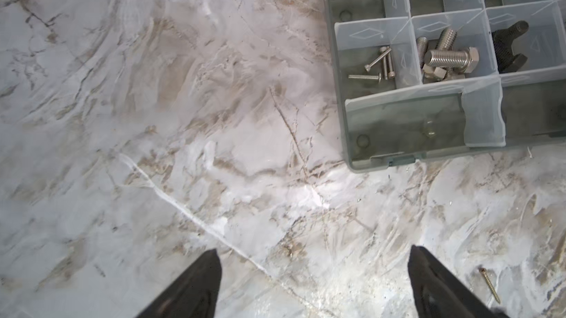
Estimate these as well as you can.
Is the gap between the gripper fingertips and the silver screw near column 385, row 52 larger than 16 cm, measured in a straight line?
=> yes
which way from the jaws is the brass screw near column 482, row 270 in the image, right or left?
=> right
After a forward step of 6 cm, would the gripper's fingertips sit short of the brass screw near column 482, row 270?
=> yes
